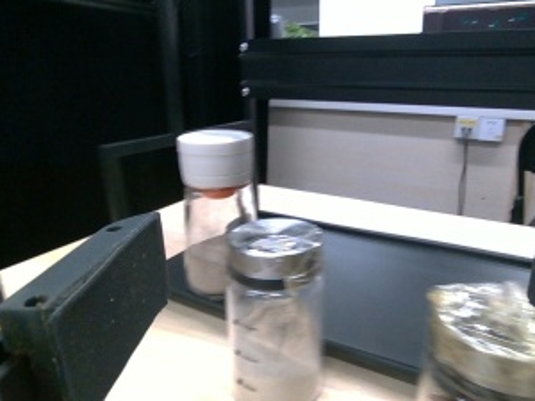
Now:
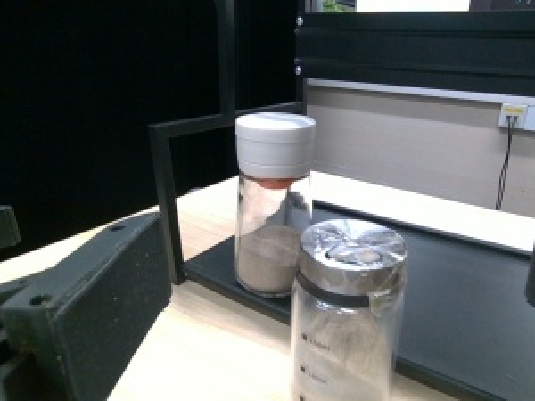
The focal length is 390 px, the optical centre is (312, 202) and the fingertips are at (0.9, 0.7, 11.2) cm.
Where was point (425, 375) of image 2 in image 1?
[357, 356]
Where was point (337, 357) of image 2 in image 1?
[273, 343]
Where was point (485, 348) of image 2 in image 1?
[419, 329]
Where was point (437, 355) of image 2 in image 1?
[371, 339]
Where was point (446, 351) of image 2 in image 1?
[380, 335]
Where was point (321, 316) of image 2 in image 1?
[258, 308]
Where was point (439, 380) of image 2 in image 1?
[369, 359]
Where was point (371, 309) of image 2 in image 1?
[289, 291]
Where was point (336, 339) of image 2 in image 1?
[271, 327]
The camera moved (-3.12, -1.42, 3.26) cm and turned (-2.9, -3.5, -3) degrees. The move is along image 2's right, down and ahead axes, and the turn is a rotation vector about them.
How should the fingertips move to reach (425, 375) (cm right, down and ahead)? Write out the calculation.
Same point in image 1: (357, 356)
Lens distortion: small
With the camera's turn undone = (357, 356) rotated by (2.9, 3.5, 3) degrees = (373, 337)
Parallax in x = 373 - 425 = -52 px
Pixels from centre = 373 - 312 = 61 px
Depth = (focal length * move right - pixels from centre * move ahead) / parallax = (390 * (-3.12) - 61 * 3.26) / (-52) = (-1216.8 - 198.86) / (-52) = -1415.66 / (-52) = 27.2 cm
Right of the camera = (x - centre x) * depth / focal length = (425 - 312) * 27.2 / 390 = 7.9 cm
Down from the camera = (y - centre y) * depth / focal length = (375 - 202) * 27.2 / 390 = 12.1 cm
Offset = (right, down, depth) - fingertips = (7.9, 12.1, 27.2) - (0.9, 0.7, 11.2) = (7.0, 11.4, 16.0) cm
If I closed now, would that point be between the fingertips? no
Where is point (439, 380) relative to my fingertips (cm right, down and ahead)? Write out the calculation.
Same point in image 1: (369, 359)
Lens distortion: small
With the camera's turn undone = (369, 359) rotated by (2.9, 3.5, 3) degrees = (384, 341)
Parallax in x = 384 - 439 = -55 px
Pixels from centre = 384 - 312 = 72 px
Depth = (focal length * move right - pixels from centre * move ahead) / parallax = (390 * (-3.12) - 72 * 3.26) / (-55) = (-1216.8 - 234.72) / (-55) = -1451.52 / (-55) = 26.4 cm
Right of the camera = (x - centre x) * depth / focal length = (439 - 312) * 26.4 / 390 = 8.6 cm
Down from the camera = (y - centre y) * depth / focal length = (380 - 202) * 26.4 / 390 = 12.0 cm
Offset = (right, down, depth) - fingertips = (8.6, 12.0, 26.4) - (0.9, 0.7, 11.2) = (7.7, 11.3, 15.2) cm
If I closed now, would that point be between the fingertips? no
